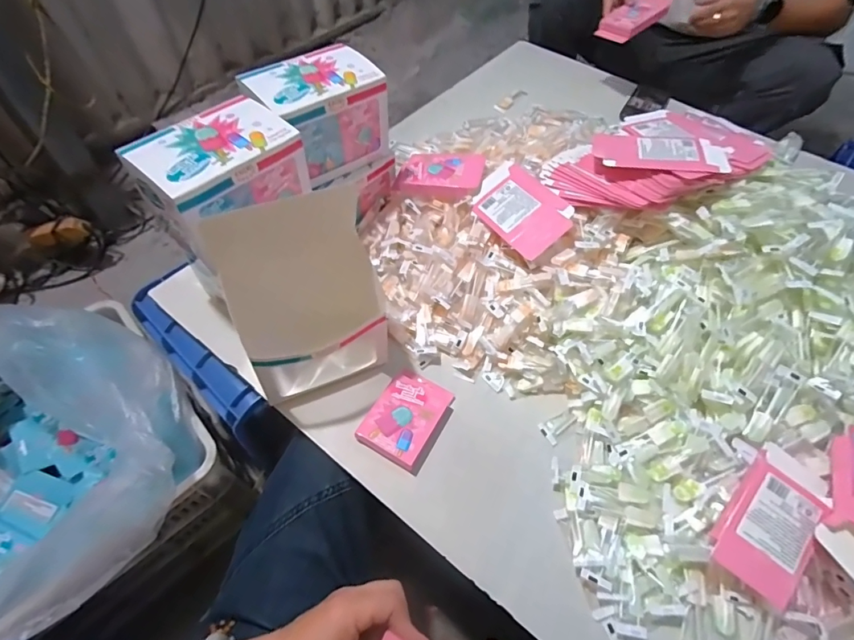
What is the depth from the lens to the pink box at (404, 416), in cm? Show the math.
Edges: (428, 379), (384, 456)
True span parallel to the image plane ≈ 11.6 cm
Apparent span = √((428 − 384)² + (456 − 379)²) = 89 px
Focal length ≈ 440 px
Distance from the camera = focal length × true span / apparent span = 440 × 11.6 / 89 = 57.3 cm
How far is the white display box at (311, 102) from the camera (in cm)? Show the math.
Edges: (237, 78), (388, 148)
True span parallel to the image plane ≈ 24.1 cm
Apparent span = √((388 − 237)² + (148 − 78)²) = 166 px
Distance from the camera = focal length × true span / apparent span = 440 × 24.1 / 166 = 63.9 cm
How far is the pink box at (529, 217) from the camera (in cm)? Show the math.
Edges: (487, 177), (557, 240)
True span parallel to the image plane ≈ 14.2 cm
Apparent span = √((557 − 487)² + (240 − 177)²) = 94 px
Distance from the camera = focal length × true span / apparent span = 440 × 14.2 / 94 = 66.5 cm
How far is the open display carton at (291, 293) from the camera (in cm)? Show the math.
Edges: (273, 201), (319, 387)
True span parallel to the image plane ≈ 22.5 cm
Apparent span = √((319 − 273)² + (387 − 201)²) = 192 px
Distance from the camera = focal length × true span / apparent span = 440 × 22.5 / 192 = 51.6 cm
